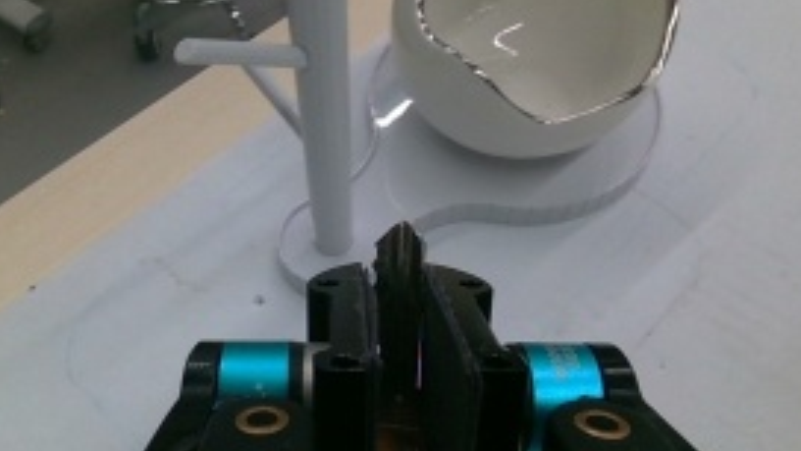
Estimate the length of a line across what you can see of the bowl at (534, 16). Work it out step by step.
Physical span ≈ 13.0 cm
Edge pixels: (393, 47), (669, 47)
Span in pixels = 669 - 393 = 276 px
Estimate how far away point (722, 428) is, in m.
0.285
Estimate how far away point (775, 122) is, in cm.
37.2
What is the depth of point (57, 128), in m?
1.283
